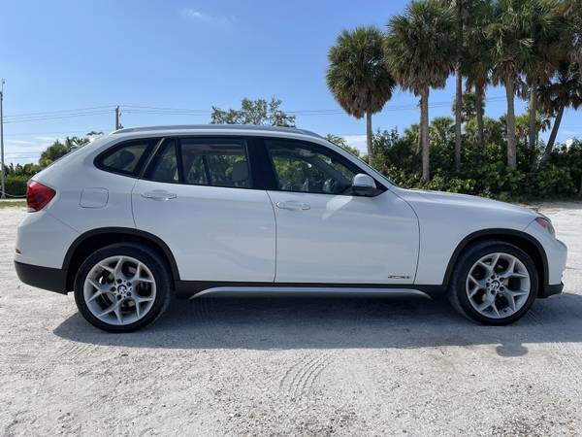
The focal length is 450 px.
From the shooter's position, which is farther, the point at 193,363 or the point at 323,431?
the point at 193,363

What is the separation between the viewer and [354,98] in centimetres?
2342

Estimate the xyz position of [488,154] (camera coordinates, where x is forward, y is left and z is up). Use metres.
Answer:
(21.62, -9.45, 3.04)

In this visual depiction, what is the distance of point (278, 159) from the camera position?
4023 millimetres

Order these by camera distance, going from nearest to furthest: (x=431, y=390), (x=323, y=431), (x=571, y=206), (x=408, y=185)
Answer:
(x=323, y=431) → (x=431, y=390) → (x=571, y=206) → (x=408, y=185)

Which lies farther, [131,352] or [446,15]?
[446,15]

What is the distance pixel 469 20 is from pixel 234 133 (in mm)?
20824

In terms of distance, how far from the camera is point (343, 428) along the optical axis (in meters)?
2.49

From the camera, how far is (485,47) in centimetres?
1953

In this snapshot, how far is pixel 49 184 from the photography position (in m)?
3.81

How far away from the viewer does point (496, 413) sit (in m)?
2.65

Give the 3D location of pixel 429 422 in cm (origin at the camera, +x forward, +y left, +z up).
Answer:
(255, -78, -115)

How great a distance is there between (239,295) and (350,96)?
21.0 meters

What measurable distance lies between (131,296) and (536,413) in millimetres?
3076

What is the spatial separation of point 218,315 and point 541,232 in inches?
121

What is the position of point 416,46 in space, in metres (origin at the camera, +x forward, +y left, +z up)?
(19.09, -5.31, 7.28)

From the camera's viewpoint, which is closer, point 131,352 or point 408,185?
point 131,352

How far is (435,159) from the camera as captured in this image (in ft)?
72.9

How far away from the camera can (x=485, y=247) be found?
3977 mm

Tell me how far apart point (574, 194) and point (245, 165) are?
2054 centimetres

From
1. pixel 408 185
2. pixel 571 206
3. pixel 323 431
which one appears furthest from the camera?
pixel 408 185

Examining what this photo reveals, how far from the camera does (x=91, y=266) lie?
3.77 metres

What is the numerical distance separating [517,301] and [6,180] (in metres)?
52.4
